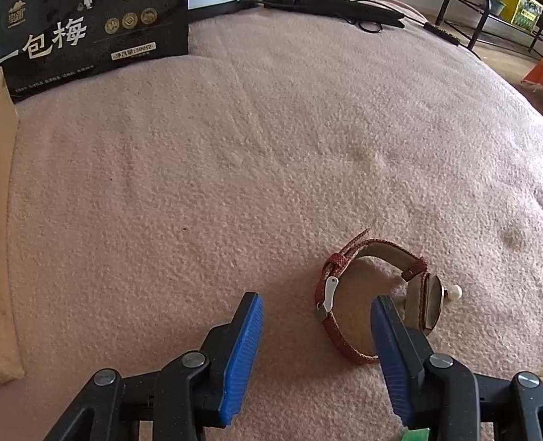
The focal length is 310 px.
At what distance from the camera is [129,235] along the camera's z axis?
0.155m

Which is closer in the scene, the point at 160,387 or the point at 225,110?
the point at 160,387

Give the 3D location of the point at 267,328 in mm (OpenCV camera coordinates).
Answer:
(-3, 49, 133)

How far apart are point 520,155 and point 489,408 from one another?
280 mm

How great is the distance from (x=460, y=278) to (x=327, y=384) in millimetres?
99

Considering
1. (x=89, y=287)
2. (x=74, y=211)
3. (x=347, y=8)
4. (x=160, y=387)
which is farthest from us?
(x=347, y=8)

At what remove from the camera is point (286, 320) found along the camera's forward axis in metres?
0.135

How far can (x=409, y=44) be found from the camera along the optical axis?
341 millimetres

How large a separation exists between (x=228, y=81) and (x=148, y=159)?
105 millimetres

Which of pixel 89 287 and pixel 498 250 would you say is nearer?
pixel 89 287

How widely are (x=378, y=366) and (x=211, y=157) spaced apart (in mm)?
153

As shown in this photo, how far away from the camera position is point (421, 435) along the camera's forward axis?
0.334ft

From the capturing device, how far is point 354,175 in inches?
7.37

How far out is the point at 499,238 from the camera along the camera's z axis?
0.557 ft

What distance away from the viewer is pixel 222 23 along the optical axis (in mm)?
328

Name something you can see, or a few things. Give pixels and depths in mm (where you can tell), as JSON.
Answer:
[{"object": "watch", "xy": [366, 303]}, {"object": "black snack bag", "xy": [90, 6]}, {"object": "pink blanket", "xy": [264, 159], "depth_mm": 191}]

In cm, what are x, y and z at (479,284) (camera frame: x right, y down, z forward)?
(12.2, 3.9, 14.8)

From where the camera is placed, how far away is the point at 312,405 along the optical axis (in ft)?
0.374
